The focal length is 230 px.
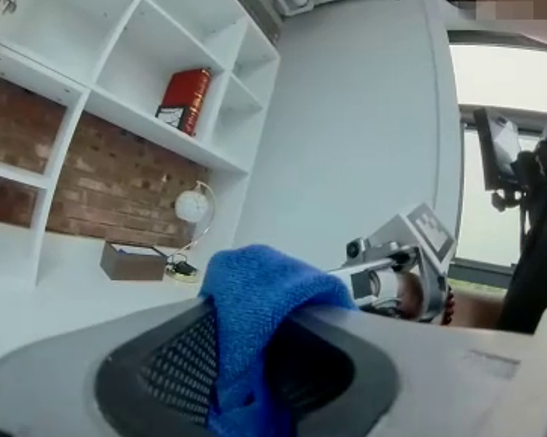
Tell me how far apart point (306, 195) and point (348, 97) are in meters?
0.577

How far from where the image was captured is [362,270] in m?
0.179

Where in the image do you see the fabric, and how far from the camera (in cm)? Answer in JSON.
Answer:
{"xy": [256, 300], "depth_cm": 10.0}

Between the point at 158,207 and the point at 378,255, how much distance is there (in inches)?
38.14

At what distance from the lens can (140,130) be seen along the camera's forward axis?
653 mm

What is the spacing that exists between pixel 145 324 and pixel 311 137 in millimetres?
1217

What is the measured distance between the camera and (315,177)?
113.5 centimetres

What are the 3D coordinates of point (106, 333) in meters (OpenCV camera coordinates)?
(-0.056, 0.043, 0.063)

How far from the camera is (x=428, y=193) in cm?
91.2

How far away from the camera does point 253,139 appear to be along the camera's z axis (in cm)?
99.3

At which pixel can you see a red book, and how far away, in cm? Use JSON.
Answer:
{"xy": [186, 98], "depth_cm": 68.9}

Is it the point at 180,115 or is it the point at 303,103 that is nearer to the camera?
the point at 180,115

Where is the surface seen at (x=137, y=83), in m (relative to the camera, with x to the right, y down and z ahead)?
(-0.498, -0.503, 0.661)

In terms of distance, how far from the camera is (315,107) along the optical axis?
118.3 centimetres

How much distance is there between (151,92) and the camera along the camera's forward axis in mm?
719

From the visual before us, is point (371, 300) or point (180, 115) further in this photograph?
point (180, 115)

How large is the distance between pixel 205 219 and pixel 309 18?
1.571 metres

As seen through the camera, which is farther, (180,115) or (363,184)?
(363,184)

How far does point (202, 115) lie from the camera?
2.427 ft
